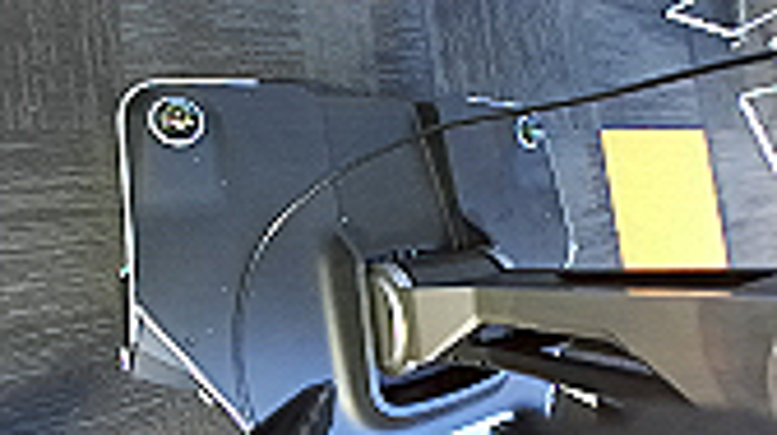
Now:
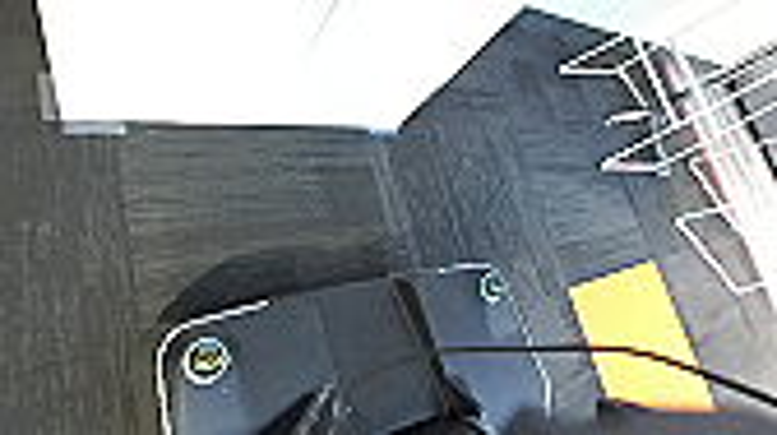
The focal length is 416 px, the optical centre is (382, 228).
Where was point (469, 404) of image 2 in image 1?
[482, 236]
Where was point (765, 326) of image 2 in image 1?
out of view
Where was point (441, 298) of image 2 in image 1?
[467, 127]
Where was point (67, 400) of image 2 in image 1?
[43, 181]
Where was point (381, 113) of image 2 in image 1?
out of view
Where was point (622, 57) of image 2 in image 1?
out of view
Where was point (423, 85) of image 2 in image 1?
out of view
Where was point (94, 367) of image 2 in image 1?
[74, 154]
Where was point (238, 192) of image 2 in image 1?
out of view
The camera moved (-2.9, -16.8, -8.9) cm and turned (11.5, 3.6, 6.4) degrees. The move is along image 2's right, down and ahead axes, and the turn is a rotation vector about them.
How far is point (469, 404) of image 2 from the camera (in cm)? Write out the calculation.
In image 1: (482, 236)
Lens distortion: small
Corrected for the turn = (482, 236) rotated by (-11.5, -3.6, -6.4) degrees = (462, 310)
Shift in y = 310 - 404 = -94 px
Pixels from centre = 310 - 228 = 82 px
Depth = (focal length × move down - pixels from centre × move ahead) / shift = (416 × (-16.8) - 82 × (-8.9)) / (-94) = (-6988.8 - (-729.8)) / (-94) = -6259 / (-94) = 66.6 cm
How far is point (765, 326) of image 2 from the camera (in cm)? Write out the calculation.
In image 1: out of view, so can't triangulate
Depth ≈ 216.7 cm
